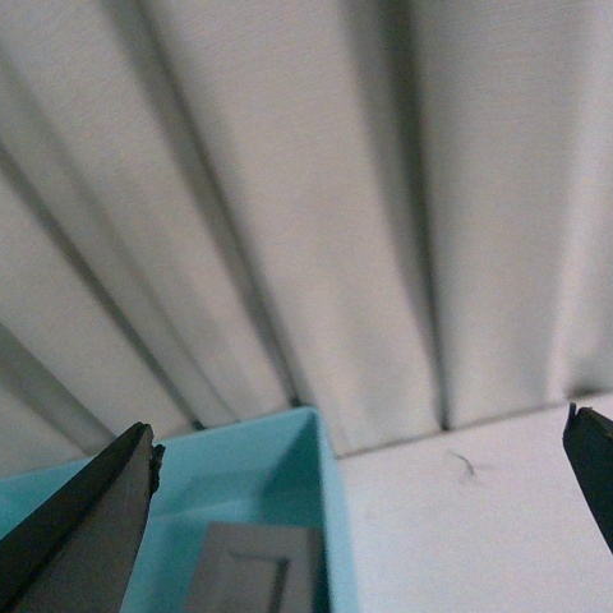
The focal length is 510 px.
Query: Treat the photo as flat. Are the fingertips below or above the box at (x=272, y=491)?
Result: Above
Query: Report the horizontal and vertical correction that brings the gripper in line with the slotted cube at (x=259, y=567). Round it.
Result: Left: 1 in, down: 9 in
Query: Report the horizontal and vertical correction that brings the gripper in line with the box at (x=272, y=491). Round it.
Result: Left: 1 in, down: 11 in
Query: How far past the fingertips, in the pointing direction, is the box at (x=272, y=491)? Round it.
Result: 9 in
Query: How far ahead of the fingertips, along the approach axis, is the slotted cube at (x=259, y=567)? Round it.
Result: 5 in
